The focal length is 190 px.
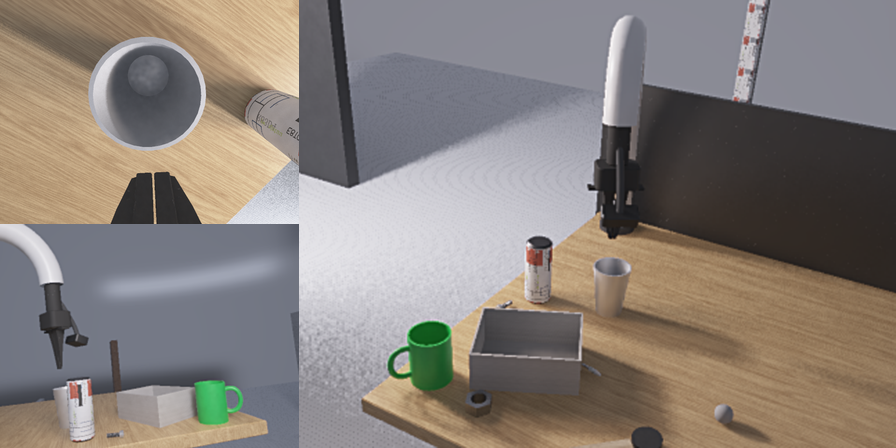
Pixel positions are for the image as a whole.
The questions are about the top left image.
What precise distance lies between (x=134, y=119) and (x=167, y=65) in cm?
7.4

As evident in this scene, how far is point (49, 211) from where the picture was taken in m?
0.285

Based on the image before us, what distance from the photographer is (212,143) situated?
0.805 ft

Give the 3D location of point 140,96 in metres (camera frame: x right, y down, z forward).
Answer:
(-0.010, -0.018, 0.214)

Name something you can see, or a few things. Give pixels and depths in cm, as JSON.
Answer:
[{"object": "cup", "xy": [147, 93], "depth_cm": 21.9}]

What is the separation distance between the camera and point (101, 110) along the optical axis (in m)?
0.130

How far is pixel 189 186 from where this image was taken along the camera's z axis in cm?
26.9

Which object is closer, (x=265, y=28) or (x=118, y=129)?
(x=118, y=129)

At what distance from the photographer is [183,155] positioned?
252 millimetres

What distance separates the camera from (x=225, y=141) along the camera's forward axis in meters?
0.245

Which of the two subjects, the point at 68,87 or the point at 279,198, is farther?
the point at 279,198

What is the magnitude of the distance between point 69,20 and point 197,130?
0.194m

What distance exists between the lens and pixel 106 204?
280 millimetres

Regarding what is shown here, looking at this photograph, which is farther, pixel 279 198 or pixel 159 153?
pixel 279 198

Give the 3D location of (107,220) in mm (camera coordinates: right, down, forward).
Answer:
(-66, 171, 291)

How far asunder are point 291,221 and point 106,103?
1732 millimetres

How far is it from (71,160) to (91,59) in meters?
0.140

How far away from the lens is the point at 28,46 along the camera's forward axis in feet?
0.674
